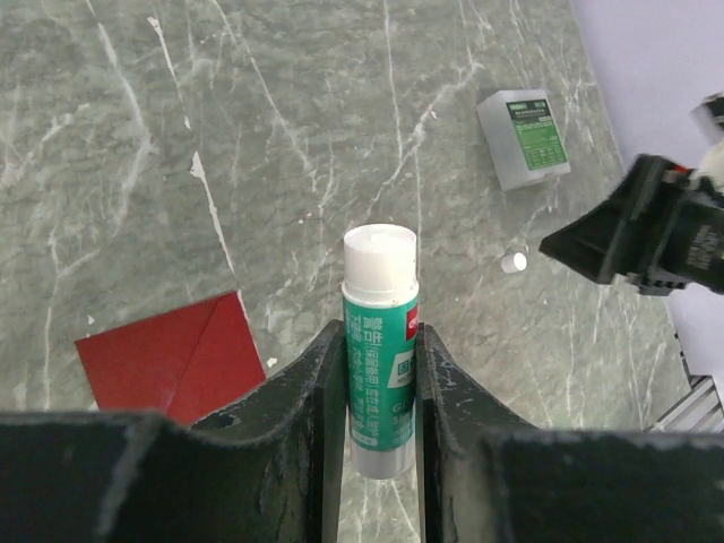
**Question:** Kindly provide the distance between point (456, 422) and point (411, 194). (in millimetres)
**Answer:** Approximately 434 millimetres.

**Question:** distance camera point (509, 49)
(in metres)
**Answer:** The camera is 0.62 metres from point (509, 49).

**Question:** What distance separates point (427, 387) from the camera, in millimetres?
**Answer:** I'd estimate 96 millimetres.

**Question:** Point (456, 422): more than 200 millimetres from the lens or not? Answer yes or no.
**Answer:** No.

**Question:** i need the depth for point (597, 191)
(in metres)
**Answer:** 0.66 metres or so.

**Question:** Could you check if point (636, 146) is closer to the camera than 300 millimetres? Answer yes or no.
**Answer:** No.

